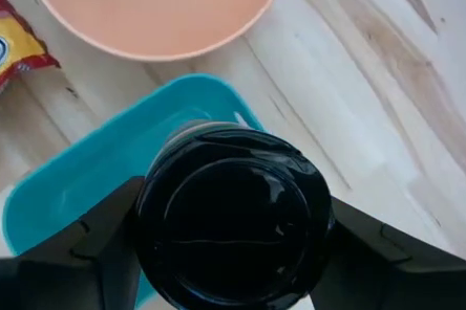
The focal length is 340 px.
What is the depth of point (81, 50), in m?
0.253
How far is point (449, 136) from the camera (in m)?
0.263
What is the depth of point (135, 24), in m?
0.237
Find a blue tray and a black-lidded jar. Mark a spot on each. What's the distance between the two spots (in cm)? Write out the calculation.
Blue tray: at (111, 156), depth ≈ 24.5 cm
Black-lidded jar: at (233, 212), depth ≈ 7.3 cm
Offset in the image plane ≈ 6.5 cm
Depth offset = 24.5 - 7.3 = 17.2 cm
Distance = sqrt(offset in the image plane^2 + depth offset^2) = sqrt(6.5^2 + 17.2^2) = 18.4 cm
